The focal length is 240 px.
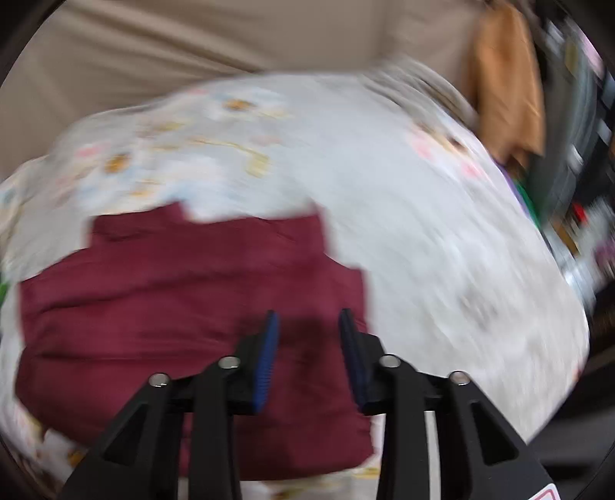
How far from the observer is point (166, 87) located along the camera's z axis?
0.437 metres

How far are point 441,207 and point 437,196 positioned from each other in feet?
0.090

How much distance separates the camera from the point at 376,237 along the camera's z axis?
31.1cm

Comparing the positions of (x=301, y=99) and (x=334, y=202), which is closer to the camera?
(x=334, y=202)

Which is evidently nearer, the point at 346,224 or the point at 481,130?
the point at 346,224

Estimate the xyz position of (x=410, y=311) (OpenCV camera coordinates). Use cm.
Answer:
(11.7, 5.7, 25.3)

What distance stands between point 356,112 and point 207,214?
1.312 feet

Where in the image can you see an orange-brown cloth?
(507, 85)

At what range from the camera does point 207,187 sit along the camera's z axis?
14.02 inches

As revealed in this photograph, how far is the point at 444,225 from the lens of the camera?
32.5 centimetres

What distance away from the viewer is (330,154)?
15.70 inches

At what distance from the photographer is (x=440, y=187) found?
0.371m

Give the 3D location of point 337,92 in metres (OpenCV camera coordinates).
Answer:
(0.073, -0.438, 0.500)

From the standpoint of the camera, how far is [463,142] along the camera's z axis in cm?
44.2

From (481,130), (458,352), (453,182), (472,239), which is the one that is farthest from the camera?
(481,130)

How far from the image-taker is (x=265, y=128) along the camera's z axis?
16.74 inches

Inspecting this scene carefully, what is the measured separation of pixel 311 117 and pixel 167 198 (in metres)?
0.333

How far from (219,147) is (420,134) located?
43.7 cm
